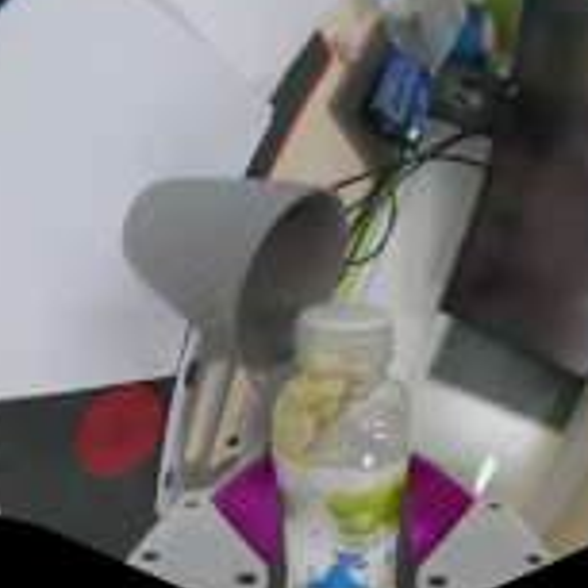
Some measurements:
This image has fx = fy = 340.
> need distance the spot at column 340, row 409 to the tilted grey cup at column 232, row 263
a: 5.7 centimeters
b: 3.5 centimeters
a
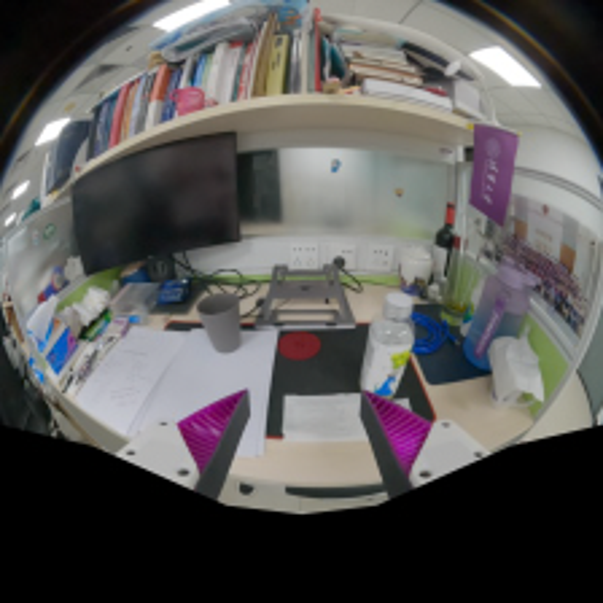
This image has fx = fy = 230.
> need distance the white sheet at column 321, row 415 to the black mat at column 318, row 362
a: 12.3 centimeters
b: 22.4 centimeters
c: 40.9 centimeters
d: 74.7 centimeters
a
